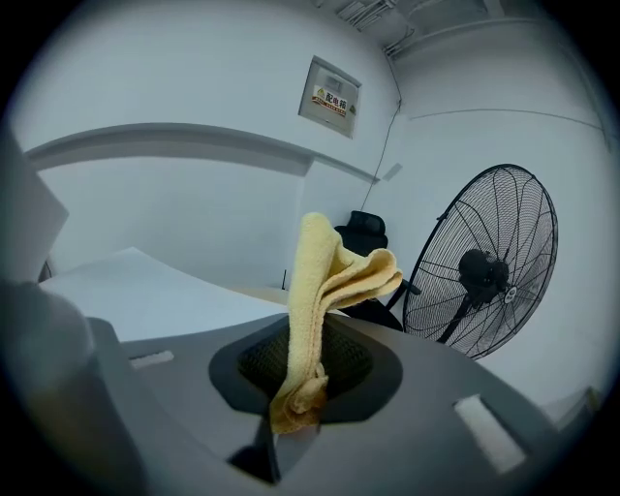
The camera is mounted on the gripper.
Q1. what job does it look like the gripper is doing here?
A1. it seems to be holding up or moving a piece of fabric.

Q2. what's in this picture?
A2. a wide-angle view from a gripper with a folded yellow cloth in front of it, in a white-walled room with a large black fan and a chair.

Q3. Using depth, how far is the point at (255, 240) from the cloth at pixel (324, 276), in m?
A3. 1.023 m

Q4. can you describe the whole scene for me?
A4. a yellow cloth is bunched up and standing upright at the gripper in the middle of a fisheye view. behind it is a plain room with pale walls, a white surface on the left and a dark office chair. a big black fan stands on the right, and a panel with a warning label is mounted high on the wall.

